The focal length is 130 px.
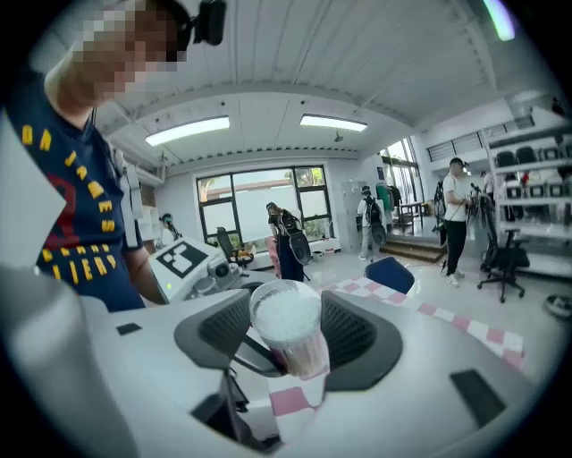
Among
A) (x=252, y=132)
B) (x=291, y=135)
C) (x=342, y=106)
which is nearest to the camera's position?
(x=342, y=106)

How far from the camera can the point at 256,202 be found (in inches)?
137.60

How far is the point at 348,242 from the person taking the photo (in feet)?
10.527

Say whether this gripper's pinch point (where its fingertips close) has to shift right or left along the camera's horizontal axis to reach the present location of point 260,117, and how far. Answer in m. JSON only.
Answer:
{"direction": "left", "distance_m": 0.421}

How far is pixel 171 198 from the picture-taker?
276.3 centimetres

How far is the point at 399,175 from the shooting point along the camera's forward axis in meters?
3.857

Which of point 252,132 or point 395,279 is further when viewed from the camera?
point 252,132

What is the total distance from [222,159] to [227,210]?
1.281m

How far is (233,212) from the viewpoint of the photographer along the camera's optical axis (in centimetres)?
336.0

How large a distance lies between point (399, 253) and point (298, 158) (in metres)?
3.379

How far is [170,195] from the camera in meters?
2.751

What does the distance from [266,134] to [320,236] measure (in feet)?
9.711

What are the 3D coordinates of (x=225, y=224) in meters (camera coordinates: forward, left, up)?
(3.337, 1.573, 0.029)

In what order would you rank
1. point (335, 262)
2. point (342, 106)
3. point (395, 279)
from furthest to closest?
point (335, 262), point (342, 106), point (395, 279)

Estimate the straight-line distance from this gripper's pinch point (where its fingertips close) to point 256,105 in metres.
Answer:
2.406

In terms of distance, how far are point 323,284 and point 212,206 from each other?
318.0 cm

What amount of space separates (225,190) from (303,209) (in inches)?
85.43

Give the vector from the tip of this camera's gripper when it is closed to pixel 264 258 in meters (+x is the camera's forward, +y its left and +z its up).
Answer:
(3.116, 0.508, -0.729)

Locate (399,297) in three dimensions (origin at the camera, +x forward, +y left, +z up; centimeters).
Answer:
(43.1, -47.8, -30.2)

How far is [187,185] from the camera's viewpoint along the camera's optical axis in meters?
2.851

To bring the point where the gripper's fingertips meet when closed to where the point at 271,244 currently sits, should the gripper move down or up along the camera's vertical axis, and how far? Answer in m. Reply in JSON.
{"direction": "down", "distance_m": 0.311}

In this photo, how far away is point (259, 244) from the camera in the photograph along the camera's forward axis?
3.561m

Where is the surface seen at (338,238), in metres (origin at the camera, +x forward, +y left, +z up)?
(3.576, -1.444, -0.340)

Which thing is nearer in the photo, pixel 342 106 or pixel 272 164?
pixel 342 106

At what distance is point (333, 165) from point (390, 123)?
70.74 inches

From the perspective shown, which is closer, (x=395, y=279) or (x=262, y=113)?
(x=395, y=279)

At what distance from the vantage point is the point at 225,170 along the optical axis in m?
3.125
